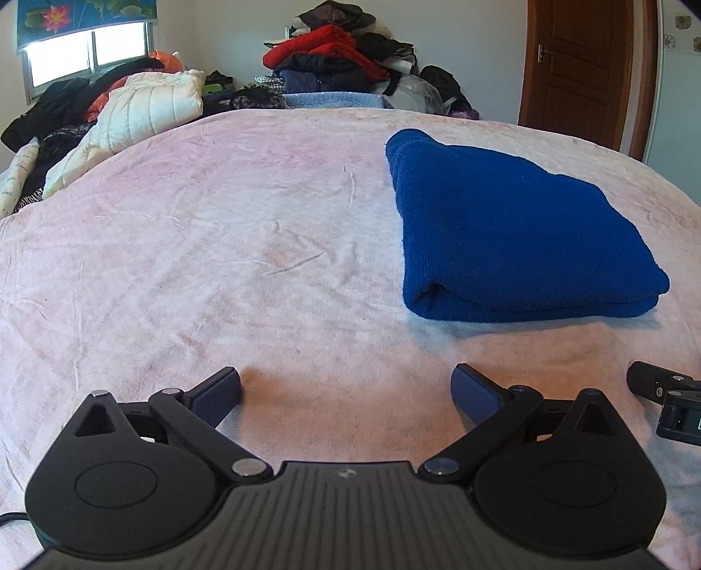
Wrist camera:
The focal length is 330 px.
What's farther from the viewpoint: the spot at pixel (133,361) or the spot at pixel (382,200)? Format: JSON
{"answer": "spot at pixel (382,200)"}
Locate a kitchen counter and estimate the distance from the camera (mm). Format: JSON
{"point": null, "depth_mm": null}
